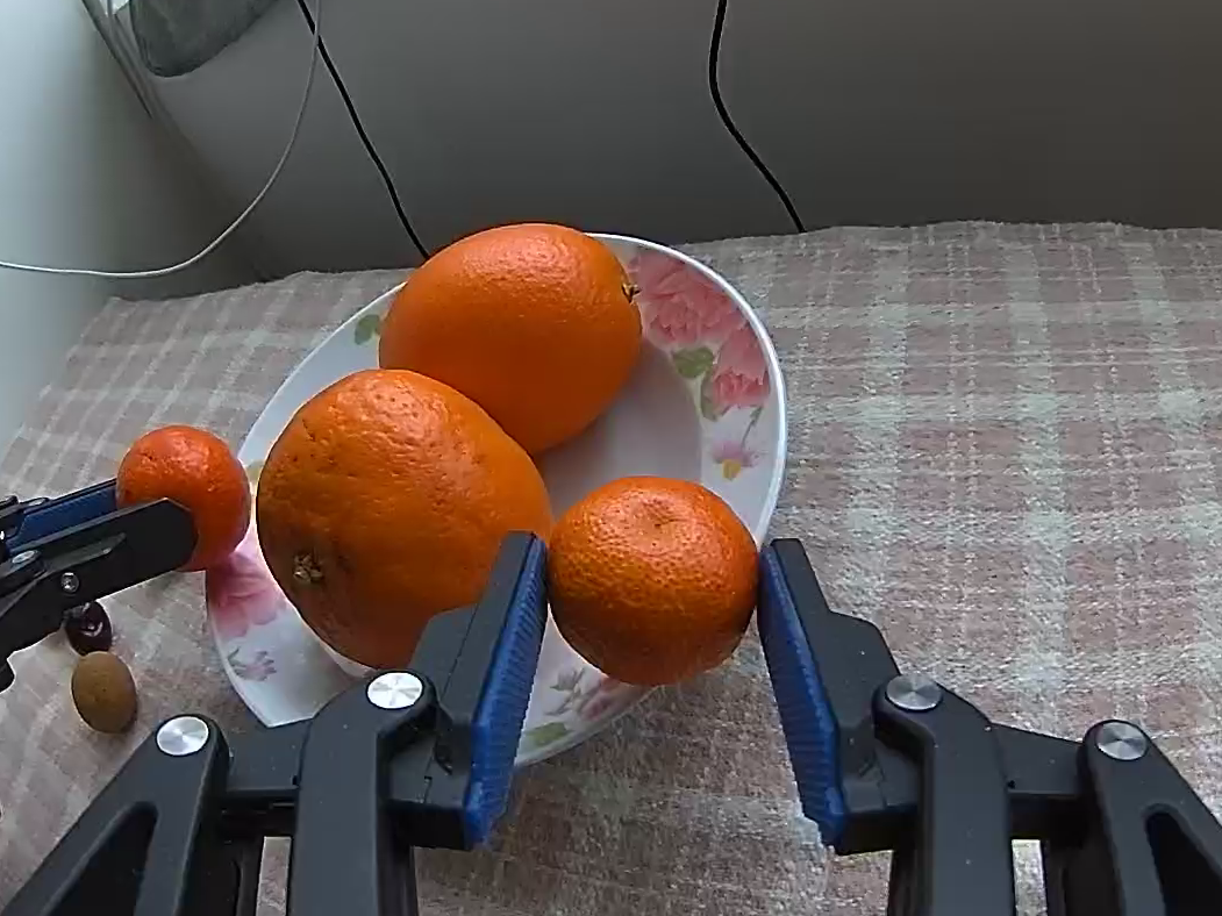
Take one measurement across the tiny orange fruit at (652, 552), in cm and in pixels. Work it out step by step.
True size ≈ 3.5 cm
Edges: (652, 477), (652, 684)
Apparent size = 684 - 477 = 207 px
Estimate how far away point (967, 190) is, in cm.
34.7
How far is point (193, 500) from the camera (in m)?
0.160
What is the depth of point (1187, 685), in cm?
11.8
